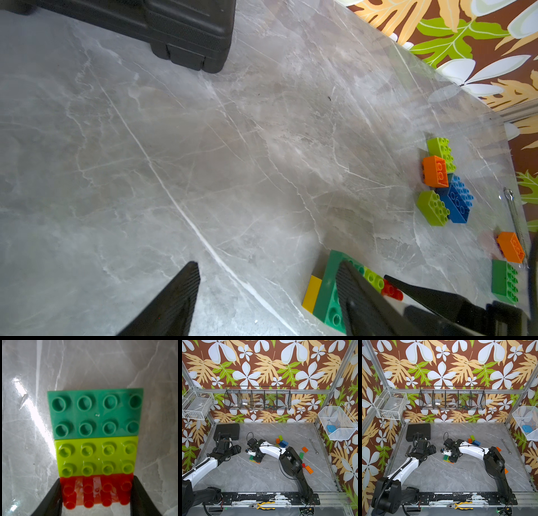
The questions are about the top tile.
Q: displacement to the yellow brick @ <313, 291>, fingertip origin, gripper axes
Reply in plain English.
A: The displacement from the fingertips to the yellow brick @ <313, 291> in the end-effector frame is 5.0 centimetres to the right, 12.1 centimetres down and 6.4 centimetres forward.
